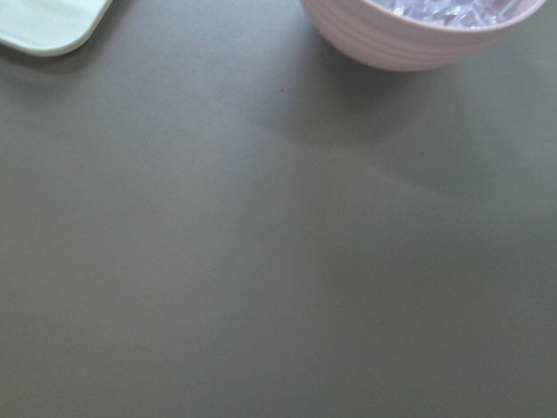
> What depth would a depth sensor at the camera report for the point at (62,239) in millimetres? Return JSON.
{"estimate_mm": 259}
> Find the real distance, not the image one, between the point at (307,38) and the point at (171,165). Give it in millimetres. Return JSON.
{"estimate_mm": 146}
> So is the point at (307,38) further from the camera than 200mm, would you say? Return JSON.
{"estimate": true}
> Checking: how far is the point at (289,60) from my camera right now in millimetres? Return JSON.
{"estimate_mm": 311}
